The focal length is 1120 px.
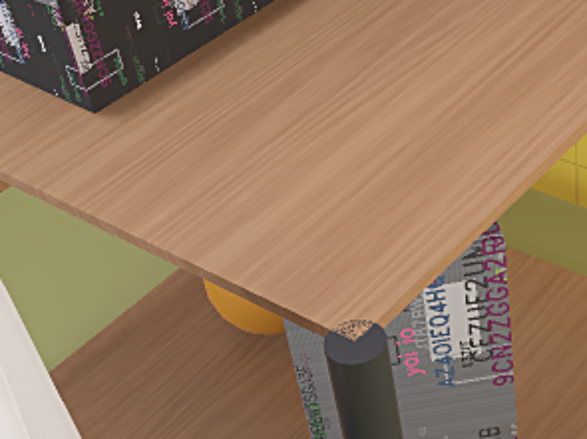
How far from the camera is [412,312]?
449 mm

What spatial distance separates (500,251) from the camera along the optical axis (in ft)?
1.419

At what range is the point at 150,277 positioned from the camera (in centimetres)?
73.6

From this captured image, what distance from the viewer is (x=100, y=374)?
0.662 m

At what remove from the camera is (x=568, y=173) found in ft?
2.542

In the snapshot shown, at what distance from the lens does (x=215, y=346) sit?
2.180 ft

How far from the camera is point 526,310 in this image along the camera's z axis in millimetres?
644

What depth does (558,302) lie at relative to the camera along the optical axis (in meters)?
0.645
